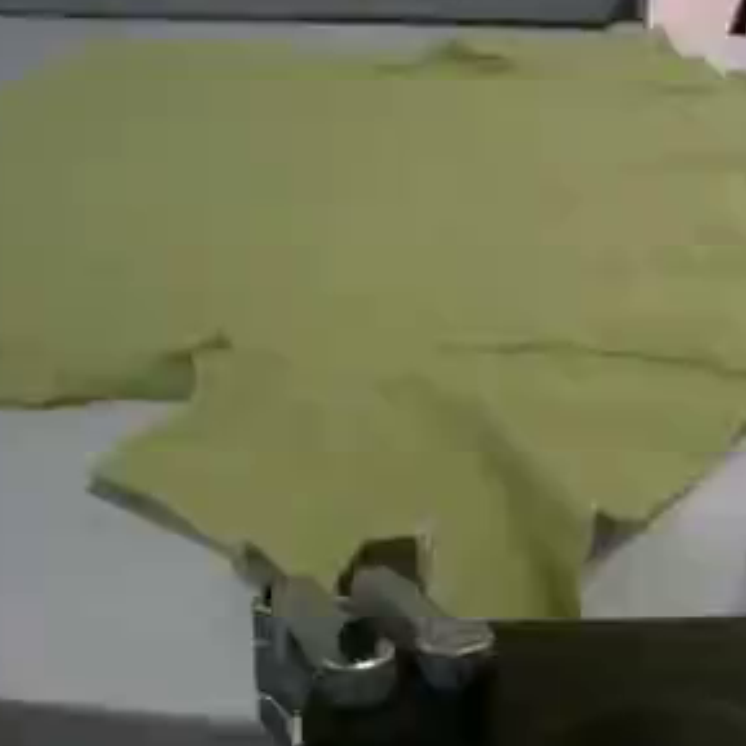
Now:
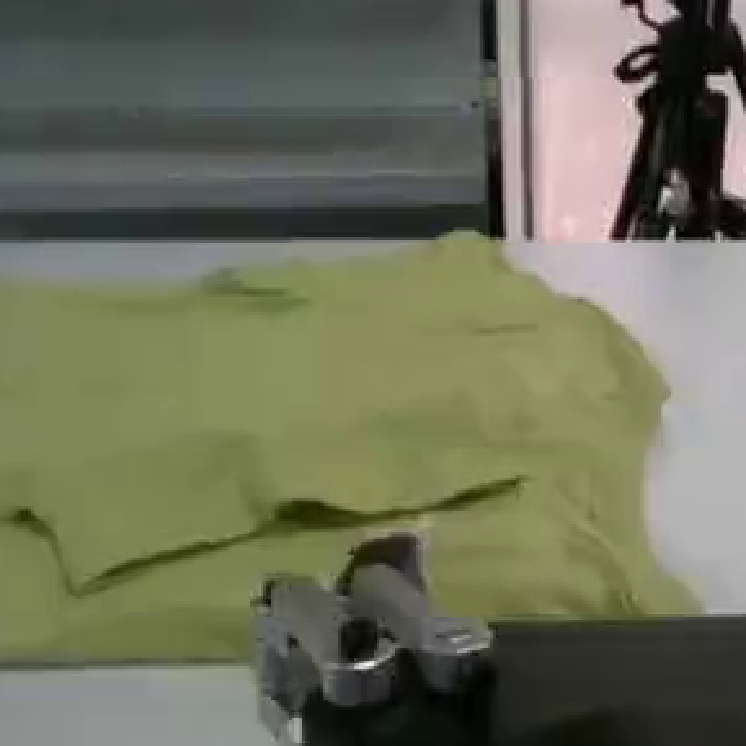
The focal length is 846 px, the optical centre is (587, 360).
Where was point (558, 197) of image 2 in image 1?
[670, 25]
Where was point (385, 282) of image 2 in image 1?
[580, 59]
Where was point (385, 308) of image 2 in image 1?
[586, 76]
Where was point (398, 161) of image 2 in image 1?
out of view
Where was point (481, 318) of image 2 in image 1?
[666, 85]
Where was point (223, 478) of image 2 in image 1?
[508, 172]
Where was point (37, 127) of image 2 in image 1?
out of view
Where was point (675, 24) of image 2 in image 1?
out of view
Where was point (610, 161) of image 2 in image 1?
out of view
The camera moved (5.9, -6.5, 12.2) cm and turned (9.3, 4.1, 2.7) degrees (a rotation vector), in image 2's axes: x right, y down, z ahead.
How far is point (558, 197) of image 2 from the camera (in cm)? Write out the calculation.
Same point in image 1: (670, 25)
Lens distortion: small
Corrected for the turn = (670, 25) rotated by (-9.3, -4.1, -2.7) degrees = (595, 175)
Shift in x = 595 - 558 = 37 px
Pixels from centre = 595 - 587 = 8 px
Depth = (focal length × move right - pixels from centre × move ahead) / shift = (846 × 5.9 - 8 × 12.2) / 37 = (4991.4 - 97.6) / 37 = 4893.8 / 37 = 132.3 cm
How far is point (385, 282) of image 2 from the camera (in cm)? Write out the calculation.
Same point in image 1: (580, 59)
Lens distortion: small
Corrected for the turn = (580, 59) rotated by (-9.3, -4.1, -2.7) degrees = (510, 208)
Shift in x = 510 - 385 = 125 px
Pixels from centre = 510 - 587 = -77 px
Depth = (focal length × move right - pixels from centre × move ahead) / shift = (846 × 5.9 - (-77) × 12.2) / 125 = (4991.4 - (-939.4)) / 125 = 5930.8 / 125 = 47.4 cm
